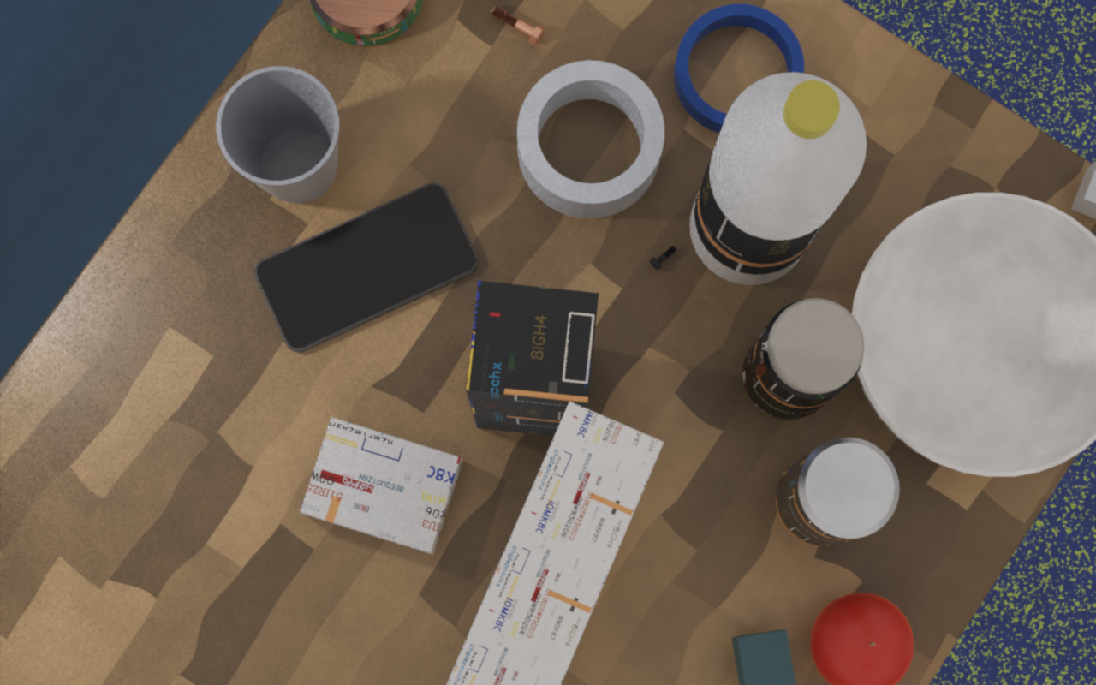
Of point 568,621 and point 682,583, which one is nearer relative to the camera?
point 568,621

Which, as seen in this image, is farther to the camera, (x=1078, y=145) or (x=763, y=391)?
(x=1078, y=145)

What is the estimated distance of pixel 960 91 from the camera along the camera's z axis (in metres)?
1.355

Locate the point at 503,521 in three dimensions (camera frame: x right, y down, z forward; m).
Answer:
(-0.032, 0.128, 1.304)

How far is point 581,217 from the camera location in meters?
1.337

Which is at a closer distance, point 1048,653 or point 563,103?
point 563,103

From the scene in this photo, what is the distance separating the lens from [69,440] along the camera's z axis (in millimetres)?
1311

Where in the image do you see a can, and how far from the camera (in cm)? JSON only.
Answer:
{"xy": [837, 492], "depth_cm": 118.6}

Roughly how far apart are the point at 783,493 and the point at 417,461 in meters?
0.255

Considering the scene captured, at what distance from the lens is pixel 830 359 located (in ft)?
3.868

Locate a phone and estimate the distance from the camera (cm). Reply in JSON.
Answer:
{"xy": [366, 267], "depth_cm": 132.3}

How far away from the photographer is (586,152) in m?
1.346

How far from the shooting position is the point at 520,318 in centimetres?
111.0

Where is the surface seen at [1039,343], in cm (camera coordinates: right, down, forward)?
(35.5, 0.1, 131.9)

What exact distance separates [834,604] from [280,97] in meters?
0.522

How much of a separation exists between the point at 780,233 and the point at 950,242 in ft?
0.680

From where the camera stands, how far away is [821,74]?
4.450 feet

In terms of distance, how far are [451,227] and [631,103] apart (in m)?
0.158

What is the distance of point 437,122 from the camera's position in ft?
4.425
